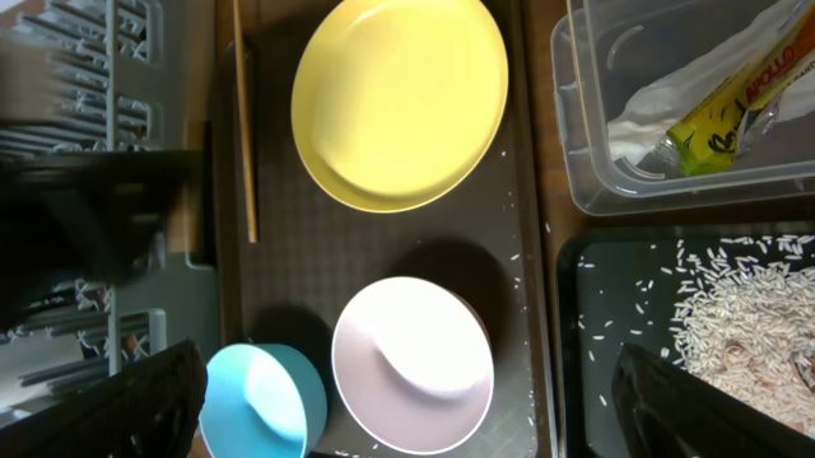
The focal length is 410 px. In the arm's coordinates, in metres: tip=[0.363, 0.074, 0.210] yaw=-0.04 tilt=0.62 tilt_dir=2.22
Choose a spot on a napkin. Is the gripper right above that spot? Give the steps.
Napkin: at (656, 103)
Spot straight below the gripper: (532, 288)
Offset right in the picture: about 0.074 m
Offset up in the picture: about 0.114 m
Picture right, in the arm's axes = (cos(yaw), sin(yaw)) = (cos(-0.04), sin(-0.04)) = (0.999, -0.040)
Picture up, in the arm's axes = (-sin(yaw), cos(yaw)) = (0.040, 0.999)
Move = offset right * picture right + offset up * picture up = 0.074 * (0.999, -0.040) + 0.114 * (0.040, 0.999) = (0.078, 0.111) m
Goal = tip + move = (0.363, 0.074) + (0.078, 0.111) = (0.441, 0.185) m
Length of the move = sqrt(0.078^2 + 0.111^2) = 0.136 m
Lined up (within 0.02 m)? 0.136 >= 0.02, so no
